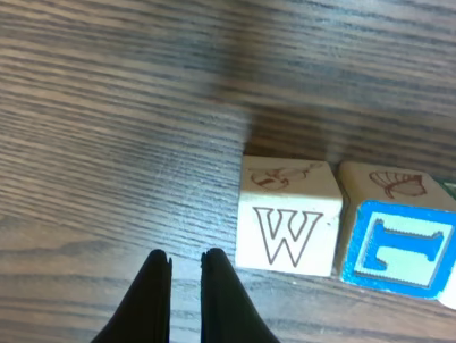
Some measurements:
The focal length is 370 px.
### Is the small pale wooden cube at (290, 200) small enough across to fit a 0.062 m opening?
yes

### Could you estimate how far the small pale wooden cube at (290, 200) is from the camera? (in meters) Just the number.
0.109

